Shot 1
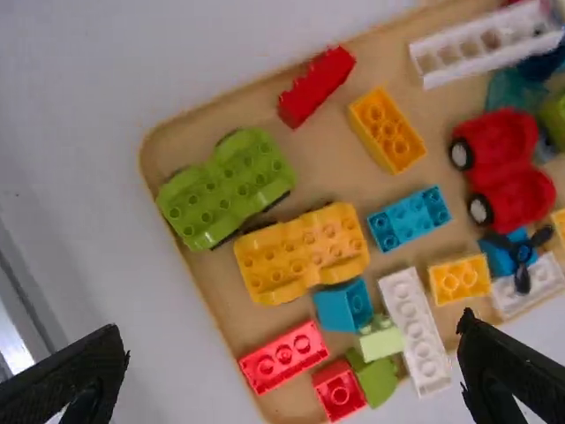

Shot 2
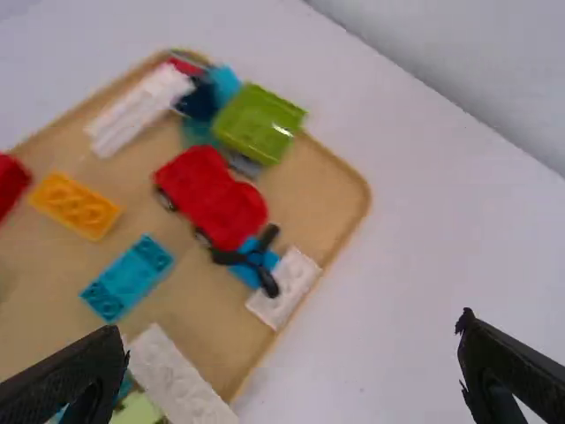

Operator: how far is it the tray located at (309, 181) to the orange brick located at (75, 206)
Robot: roughly 201 mm
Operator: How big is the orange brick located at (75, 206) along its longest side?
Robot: Around 67 mm, longest side.
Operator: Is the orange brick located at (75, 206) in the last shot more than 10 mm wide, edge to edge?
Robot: yep
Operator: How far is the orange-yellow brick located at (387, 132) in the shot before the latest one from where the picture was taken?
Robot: Somewhere near 271 mm.
